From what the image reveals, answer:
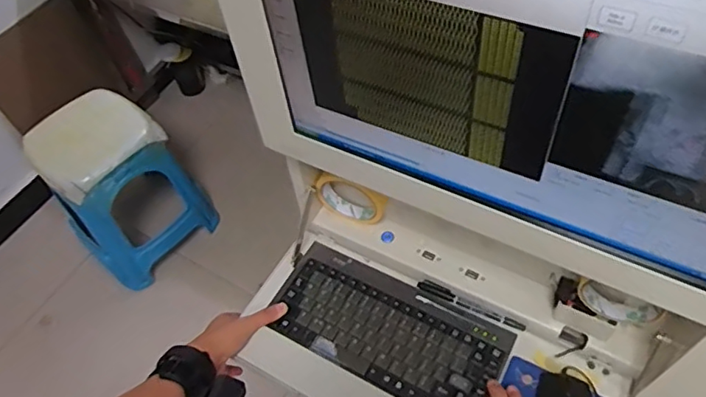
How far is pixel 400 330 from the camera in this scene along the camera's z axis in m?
0.69

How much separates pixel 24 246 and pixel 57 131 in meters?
0.55

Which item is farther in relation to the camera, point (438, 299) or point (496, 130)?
point (438, 299)

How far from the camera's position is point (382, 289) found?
72.8cm

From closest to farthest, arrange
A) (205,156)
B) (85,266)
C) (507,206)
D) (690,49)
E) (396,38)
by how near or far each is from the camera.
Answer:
(690,49) → (396,38) → (507,206) → (85,266) → (205,156)

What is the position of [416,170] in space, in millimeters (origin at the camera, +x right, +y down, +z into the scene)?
(58, -26, 513)

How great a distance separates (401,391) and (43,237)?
1.61m

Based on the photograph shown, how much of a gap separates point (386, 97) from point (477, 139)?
0.280 ft

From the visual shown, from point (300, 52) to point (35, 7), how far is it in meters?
1.68

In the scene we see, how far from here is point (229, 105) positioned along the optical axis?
7.310 ft

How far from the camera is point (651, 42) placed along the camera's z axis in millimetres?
310

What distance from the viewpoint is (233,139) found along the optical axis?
2.18 m

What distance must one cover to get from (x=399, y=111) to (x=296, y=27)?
4.35 inches

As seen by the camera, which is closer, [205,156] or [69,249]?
[69,249]

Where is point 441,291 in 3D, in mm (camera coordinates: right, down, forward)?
(114, 120, 719)

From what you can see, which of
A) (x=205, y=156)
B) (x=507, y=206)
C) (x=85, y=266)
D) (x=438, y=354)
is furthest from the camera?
(x=205, y=156)

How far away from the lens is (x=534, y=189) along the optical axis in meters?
0.45

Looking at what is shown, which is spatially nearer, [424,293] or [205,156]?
[424,293]

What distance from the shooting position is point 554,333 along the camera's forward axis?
0.66 m

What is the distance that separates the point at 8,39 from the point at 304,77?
5.608 ft

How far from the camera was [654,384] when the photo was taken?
57.4cm

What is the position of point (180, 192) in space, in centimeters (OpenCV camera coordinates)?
(-52.1, -1.9, 167.6)

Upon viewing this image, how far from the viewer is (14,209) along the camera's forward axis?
1.87 meters
